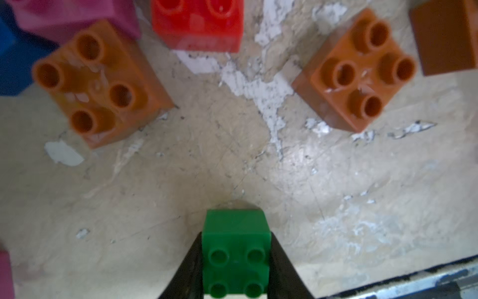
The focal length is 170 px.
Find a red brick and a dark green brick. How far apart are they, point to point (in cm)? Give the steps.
Red brick: pixel (199, 23), depth ≈ 5.8 cm
Dark green brick: pixel (236, 259), depth ≈ 7.7 cm
Gap across the image ≈ 9.0 cm
Depth gap = 7.7 - 5.8 = 1.9 cm
Distance = sqrt(gap across the image^2 + depth gap^2) = sqrt(9.0^2 + 1.9^2) = 9.2 cm
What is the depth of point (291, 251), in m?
0.10
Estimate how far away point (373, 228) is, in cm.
10.4
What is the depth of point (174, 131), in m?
0.08
